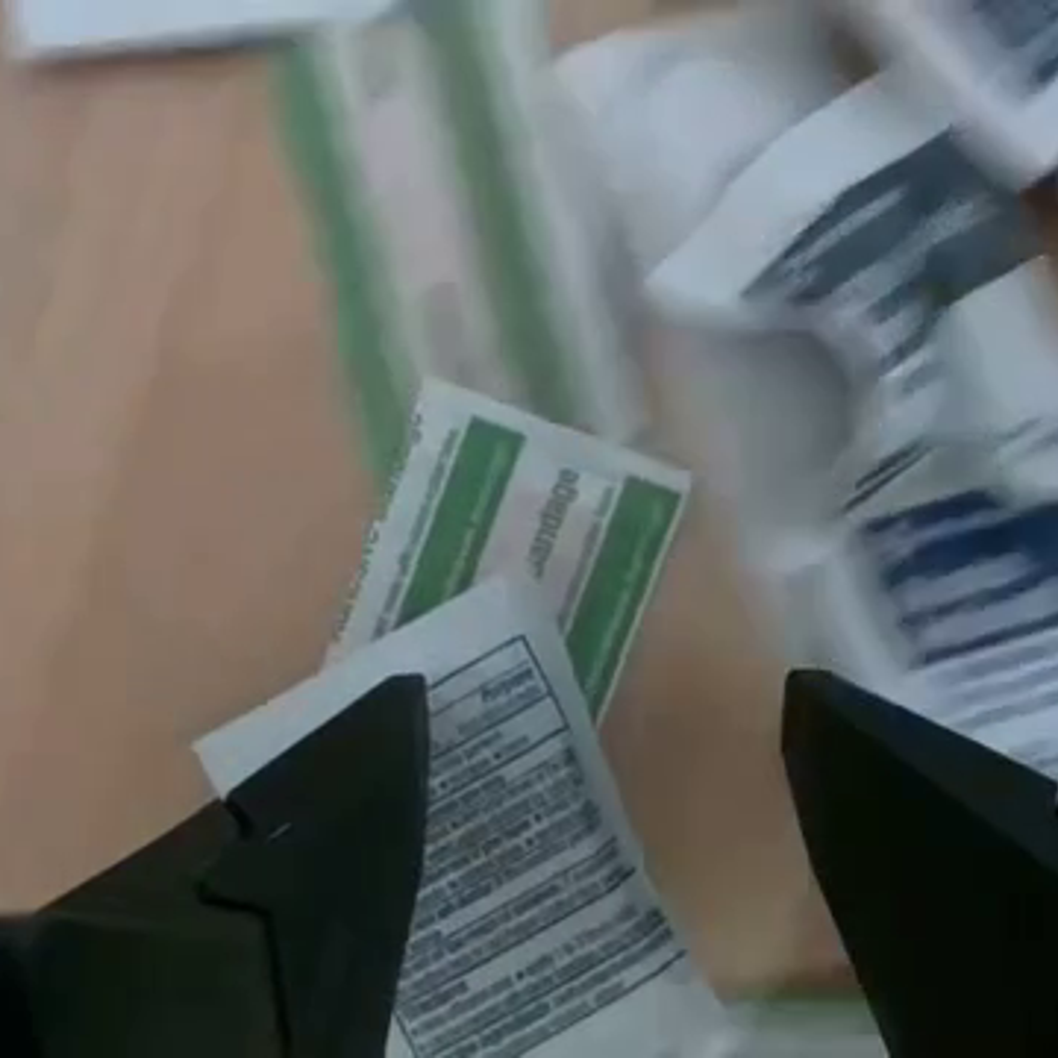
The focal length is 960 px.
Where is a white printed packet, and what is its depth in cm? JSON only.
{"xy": [524, 501], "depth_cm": 11.2}
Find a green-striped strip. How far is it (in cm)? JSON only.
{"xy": [492, 445], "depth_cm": 11.3}
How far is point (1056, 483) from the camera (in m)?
0.106
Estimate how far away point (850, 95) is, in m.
0.111
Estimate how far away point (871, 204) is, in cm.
11.0
